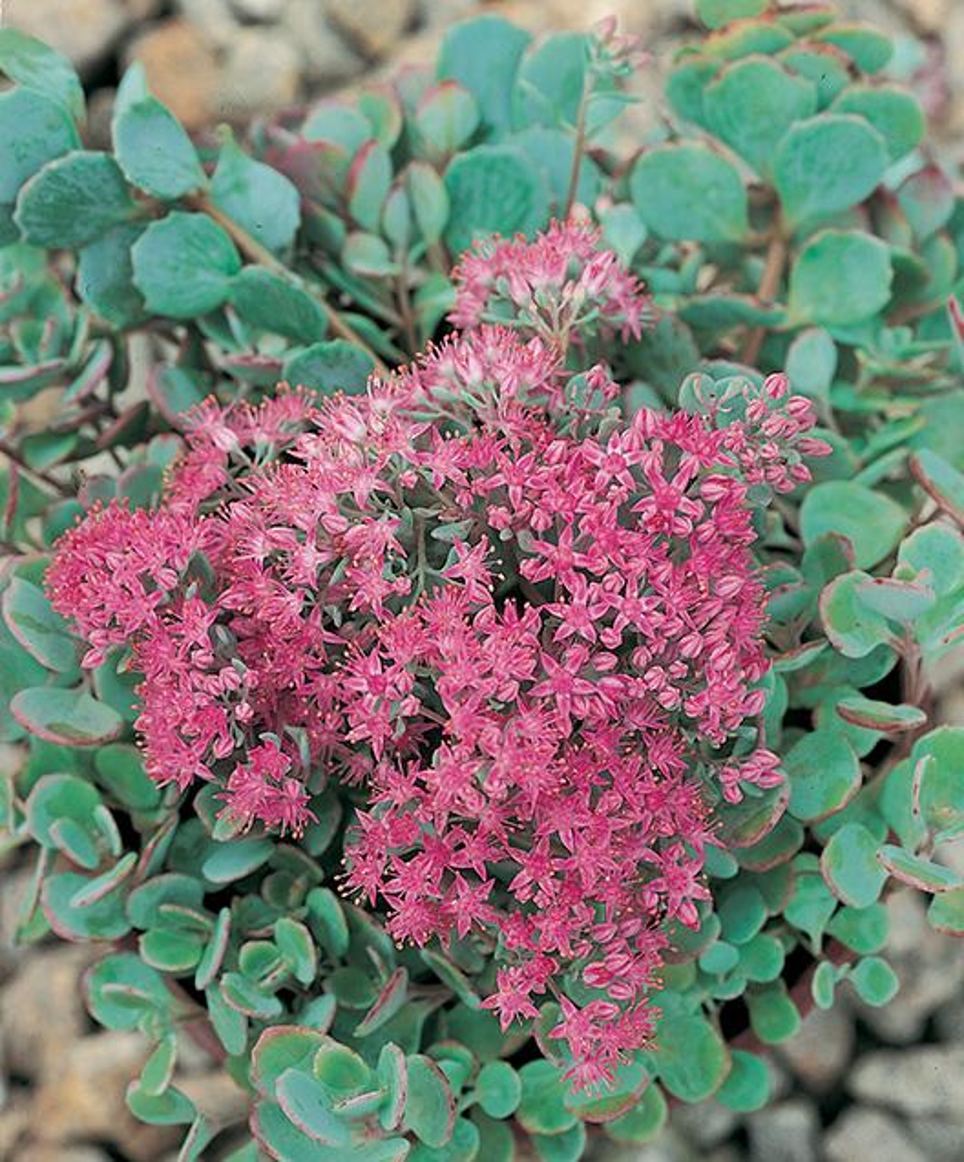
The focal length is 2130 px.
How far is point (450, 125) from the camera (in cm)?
40.8
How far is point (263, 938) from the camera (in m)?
0.36
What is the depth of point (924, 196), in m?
0.41
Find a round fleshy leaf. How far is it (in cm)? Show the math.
Position in the image: (756, 106)
Endpoints: (723, 139), (791, 73)
Apparent span = √((791 − 723)² + (139 − 73)²) = 95 px
Physical span ≈ 1.7 cm
Depth = focal length × physical span ÷ apparent span = 2130 × 1.7 ÷ 95 = 38.1 cm
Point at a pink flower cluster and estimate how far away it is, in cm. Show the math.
Position in the image: (464, 636)
Endpoints: (260, 410), (698, 899)
Apparent span = √((698 − 260)² + (899 − 410)²) = 656 px
Physical span ≈ 9.9 cm
Depth = focal length × physical span ÷ apparent span = 2130 × 9.9 ÷ 656 = 32.1 cm
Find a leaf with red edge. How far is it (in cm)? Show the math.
Position in the image: (66, 717)
Endpoints: (11, 704), (121, 729)
Apparent span = √((121 − 11)² + (729 − 704)²) = 113 px
Physical span ≈ 1.8 cm
Depth = focal length × physical span ÷ apparent span = 2130 × 1.8 ÷ 113 = 33.9 cm
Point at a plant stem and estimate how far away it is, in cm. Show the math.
Position in the image: (285, 273)
Endpoints: (198, 196), (387, 368)
Apparent span = √((387 − 198)² + (368 − 196)²) = 256 px
Physical span ≈ 4.7 cm
Depth = focal length × physical span ÷ apparent span = 2130 × 4.7 ÷ 256 = 39.1 cm
